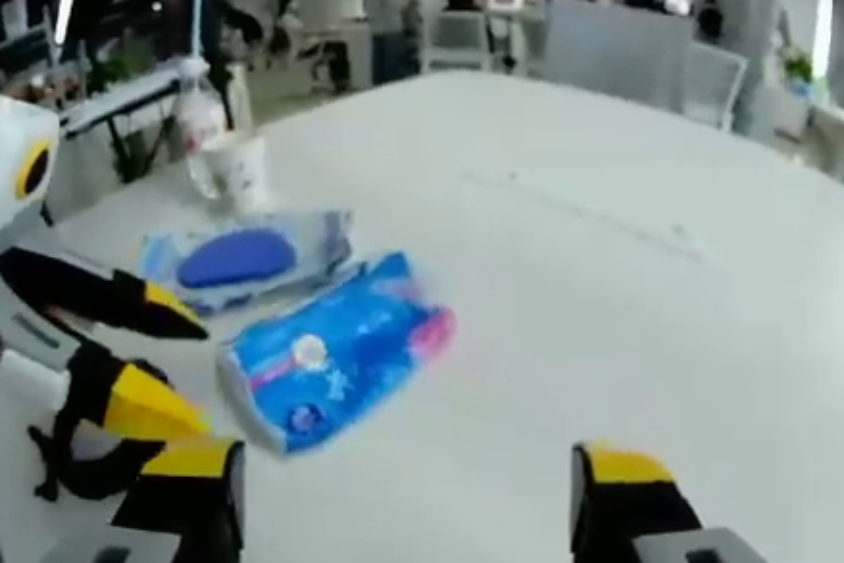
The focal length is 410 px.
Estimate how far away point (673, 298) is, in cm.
26.8
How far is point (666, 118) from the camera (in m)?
0.676
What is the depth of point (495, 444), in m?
0.196
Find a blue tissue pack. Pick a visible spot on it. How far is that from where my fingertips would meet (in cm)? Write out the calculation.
Where the fingertips would meet: pixel (434, 434), depth ≈ 12.8 cm
Blue tissue pack: pixel (308, 371), depth ≈ 22.7 cm
Ahead = object depth − fingertip depth = 22.7 − 12.8 = 9.9 cm
Right of the fingertips ≈ -6.5 cm
Down from the fingertips ≈ 0.5 cm
Distance = √(ahead² + right² + down²) = √(9.9² + (-6.5)² + 0.5²) = 11.9 cm
